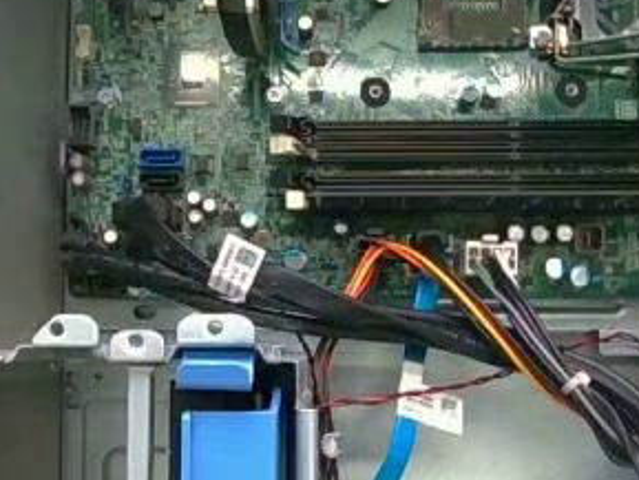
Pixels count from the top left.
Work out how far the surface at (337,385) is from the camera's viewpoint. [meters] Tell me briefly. The depth of the surface at (337,385) is 0.34 m.
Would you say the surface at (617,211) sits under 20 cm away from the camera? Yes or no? No.
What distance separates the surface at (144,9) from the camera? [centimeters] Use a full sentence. Relative to the camera, the surface at (144,9) sits at a depth of 35 cm.
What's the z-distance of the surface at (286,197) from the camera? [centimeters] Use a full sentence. The camera is separated from the surface at (286,197) by 32 cm.
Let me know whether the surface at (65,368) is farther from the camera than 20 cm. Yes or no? Yes.
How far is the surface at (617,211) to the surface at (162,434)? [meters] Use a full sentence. In the real scene, the surface at (617,211) and the surface at (162,434) are separated by 0.21 m, point to point.
